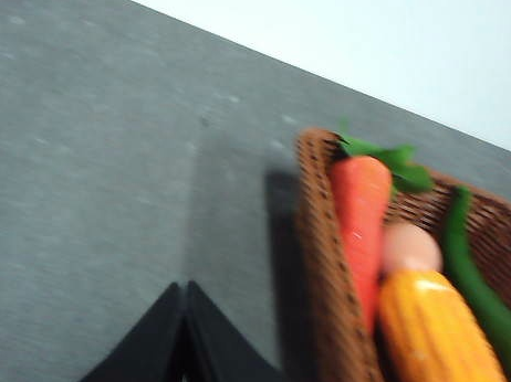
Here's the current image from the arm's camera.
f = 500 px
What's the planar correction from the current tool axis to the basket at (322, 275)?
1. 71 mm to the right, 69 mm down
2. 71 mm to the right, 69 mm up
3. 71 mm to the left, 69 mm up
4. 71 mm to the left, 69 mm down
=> 1. 71 mm to the right, 69 mm down
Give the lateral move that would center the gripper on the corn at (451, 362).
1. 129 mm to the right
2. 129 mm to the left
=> 1. 129 mm to the right
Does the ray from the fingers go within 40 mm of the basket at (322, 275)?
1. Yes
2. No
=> 2. No
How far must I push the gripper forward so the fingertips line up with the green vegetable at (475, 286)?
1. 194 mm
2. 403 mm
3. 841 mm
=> 1. 194 mm
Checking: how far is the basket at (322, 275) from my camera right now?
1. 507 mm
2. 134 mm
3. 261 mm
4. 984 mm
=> 3. 261 mm
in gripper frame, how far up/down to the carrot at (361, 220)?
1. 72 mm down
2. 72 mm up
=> 1. 72 mm down
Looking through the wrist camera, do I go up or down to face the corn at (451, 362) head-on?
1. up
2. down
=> 2. down
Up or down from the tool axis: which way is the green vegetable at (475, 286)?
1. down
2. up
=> 1. down
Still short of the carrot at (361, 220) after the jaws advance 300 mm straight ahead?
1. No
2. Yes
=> 1. No
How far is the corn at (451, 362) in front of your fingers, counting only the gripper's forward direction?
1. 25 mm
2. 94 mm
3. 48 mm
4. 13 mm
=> 2. 94 mm
